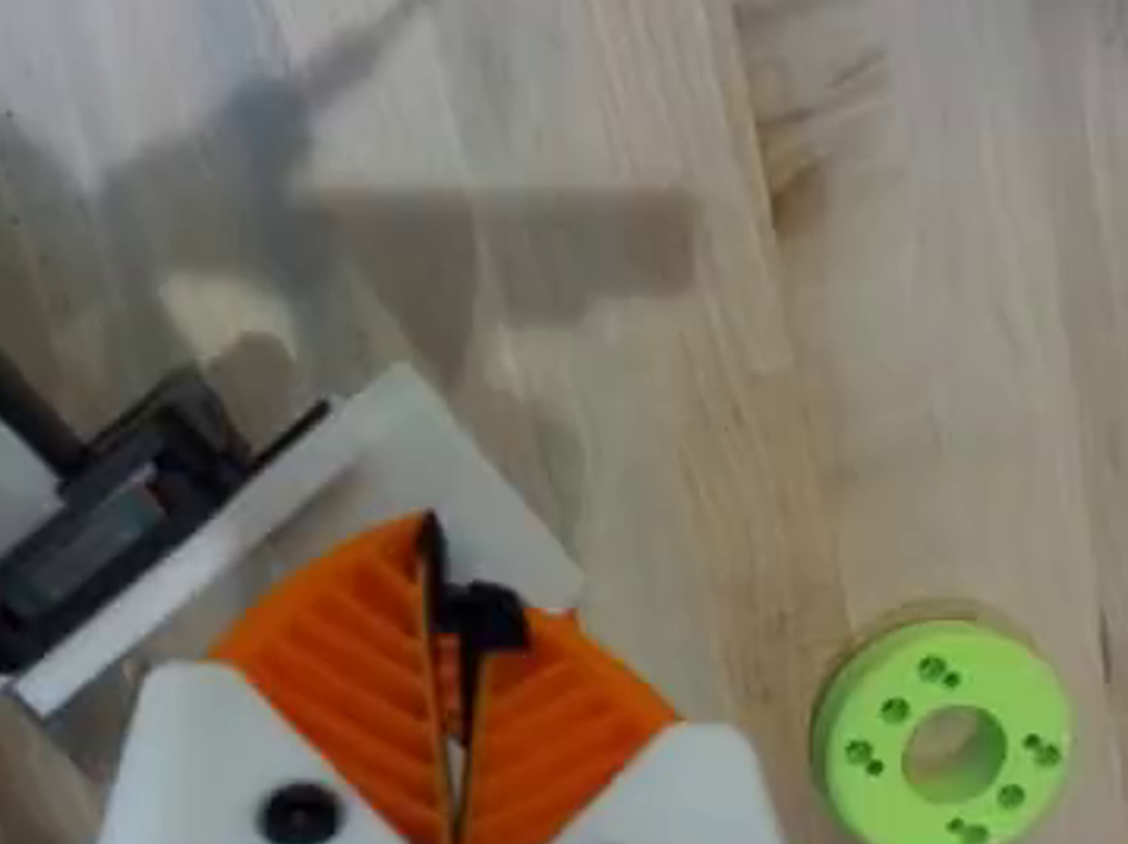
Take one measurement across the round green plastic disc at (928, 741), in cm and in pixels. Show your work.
Actual size ≈ 8.9 cm
Endpoints: (814, 741), (1069, 741)
Size in pixels = 1069 - 814 = 255 px
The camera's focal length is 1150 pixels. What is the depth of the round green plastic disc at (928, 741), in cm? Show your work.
Distance from the camera = focal length * actual size / size in pixels = 1150 * 8.9 / 255 = 40.1 cm
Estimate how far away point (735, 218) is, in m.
0.371
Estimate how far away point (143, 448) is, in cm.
18.8
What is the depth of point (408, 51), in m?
0.352
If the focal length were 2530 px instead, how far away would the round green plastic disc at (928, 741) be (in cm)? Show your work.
Distance from the camera = focal length * actual size / size in pixels = 2530 * 8.9 / 255 = 88.3 cm
